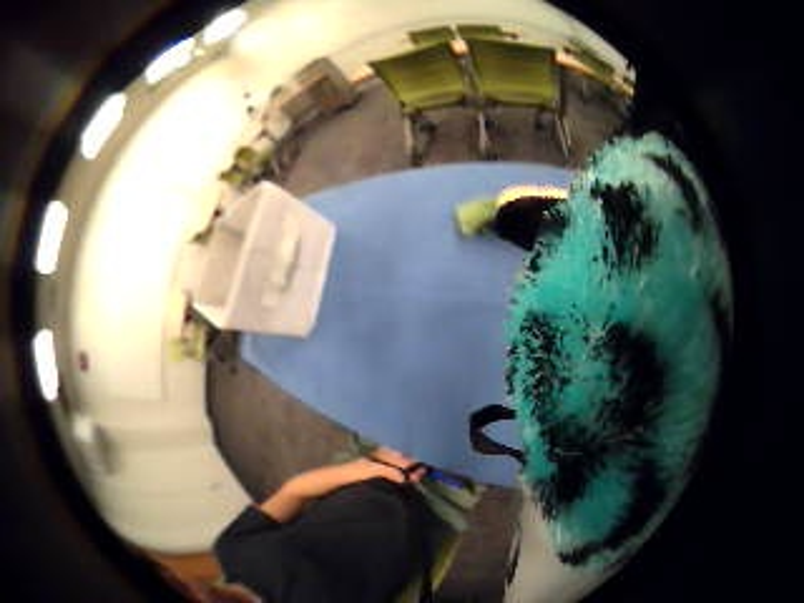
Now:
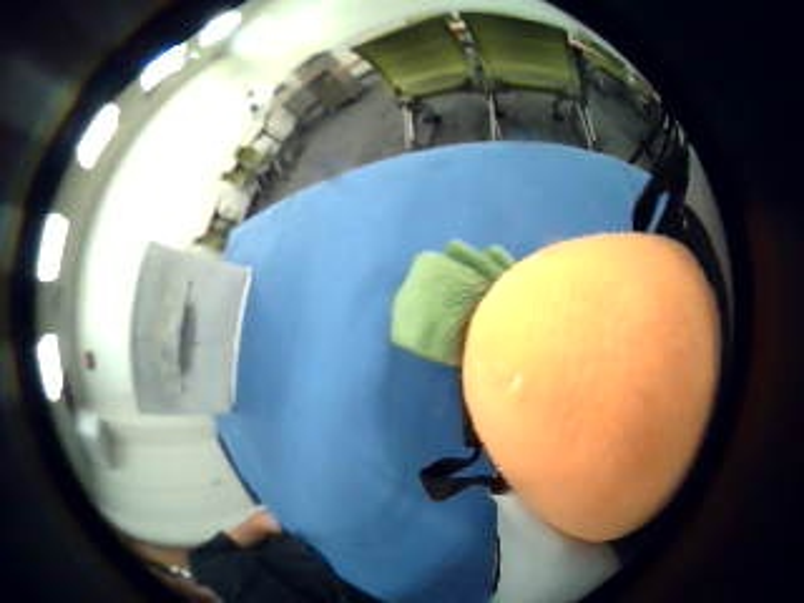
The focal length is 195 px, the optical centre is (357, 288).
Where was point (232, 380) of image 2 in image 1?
[318, 305]
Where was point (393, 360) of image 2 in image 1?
[462, 238]
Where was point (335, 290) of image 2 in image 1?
[422, 217]
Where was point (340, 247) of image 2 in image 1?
[420, 199]
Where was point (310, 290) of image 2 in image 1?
[402, 221]
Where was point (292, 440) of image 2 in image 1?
[399, 313]
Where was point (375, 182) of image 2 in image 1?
[434, 169]
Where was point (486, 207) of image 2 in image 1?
[489, 180]
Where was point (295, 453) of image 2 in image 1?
[402, 322]
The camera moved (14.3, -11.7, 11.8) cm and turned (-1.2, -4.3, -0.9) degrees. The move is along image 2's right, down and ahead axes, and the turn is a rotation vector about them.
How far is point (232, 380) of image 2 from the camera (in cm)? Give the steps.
Match in image 1: (318, 305)
Lens distortion: too large to triangulate
Depth ~ 24.4 cm
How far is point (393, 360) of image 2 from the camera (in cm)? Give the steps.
Match in image 1: (462, 238)
Lens distortion: too large to triangulate
Depth ~ 11.4 cm
